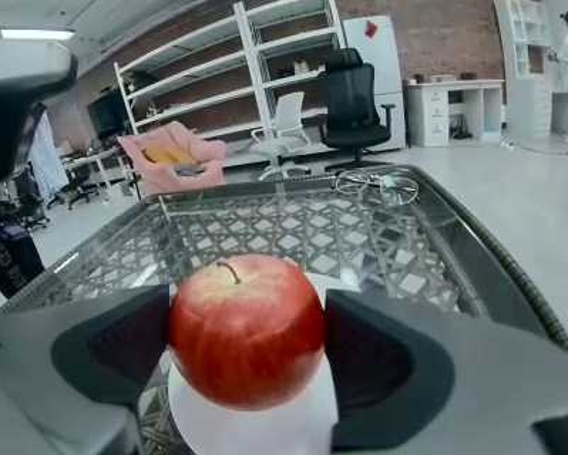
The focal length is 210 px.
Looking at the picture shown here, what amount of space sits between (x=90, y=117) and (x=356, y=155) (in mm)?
3934

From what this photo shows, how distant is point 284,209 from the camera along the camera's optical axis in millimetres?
335

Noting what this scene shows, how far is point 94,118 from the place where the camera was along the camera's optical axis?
7.432 feet

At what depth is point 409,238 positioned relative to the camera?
0.770 feet

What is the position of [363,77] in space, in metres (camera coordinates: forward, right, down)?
(1.440, 0.694, -1.173)

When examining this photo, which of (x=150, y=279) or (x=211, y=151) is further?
(x=211, y=151)

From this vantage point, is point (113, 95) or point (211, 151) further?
point (113, 95)

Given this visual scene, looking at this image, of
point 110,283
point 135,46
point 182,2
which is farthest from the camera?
point 135,46

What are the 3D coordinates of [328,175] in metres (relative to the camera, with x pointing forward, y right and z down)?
(0.372, 0.080, -0.090)

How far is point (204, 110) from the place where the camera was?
232.9cm

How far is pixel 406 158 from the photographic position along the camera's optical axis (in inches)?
74.11

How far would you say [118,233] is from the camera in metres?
0.337

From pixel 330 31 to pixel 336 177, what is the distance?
201.8cm

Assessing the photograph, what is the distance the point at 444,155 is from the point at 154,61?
3.372 m

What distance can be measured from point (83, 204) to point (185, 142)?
8.592 ft

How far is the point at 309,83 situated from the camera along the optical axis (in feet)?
6.847

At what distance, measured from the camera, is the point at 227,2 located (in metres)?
1.595
